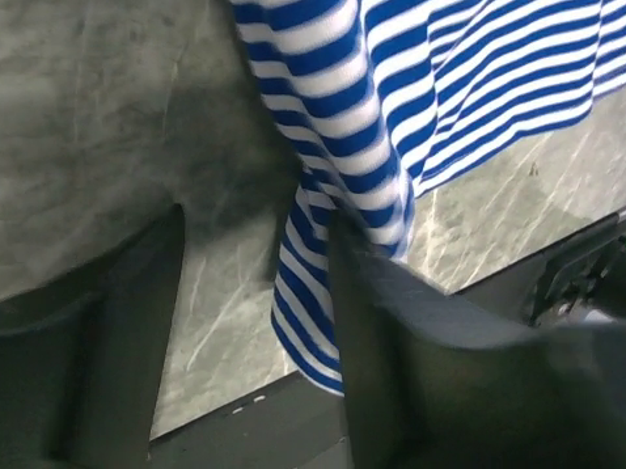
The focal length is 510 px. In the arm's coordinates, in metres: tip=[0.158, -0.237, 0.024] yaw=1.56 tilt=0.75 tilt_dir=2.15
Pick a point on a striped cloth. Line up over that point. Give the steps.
Striped cloth: at (440, 0)
Spot straight below the gripper: (225, 198)
Error right in the picture ≈ 0.072 m
Error up in the picture ≈ 0.055 m
Picture right, in the arm's axes = (cos(yaw), sin(yaw)) = (cos(1.56), sin(1.56)) = (0.011, 1.000)
Picture up, in the arm's axes = (-sin(yaw), cos(yaw)) = (-1.000, 0.011)
Move = error right * picture right + error up * picture up = 0.072 * (0.011, 1.000) + 0.055 * (-1.000, 0.011) = (-0.054, 0.073) m
New position = tip + move = (0.158, -0.237) + (-0.054, 0.073) = (0.104, -0.164) m
Length of the move = sqrt((-0.054)^2 + 0.073^2) = 0.091 m
Lined up before the move (within 0.02 m)? 0.091 >= 0.02, so no
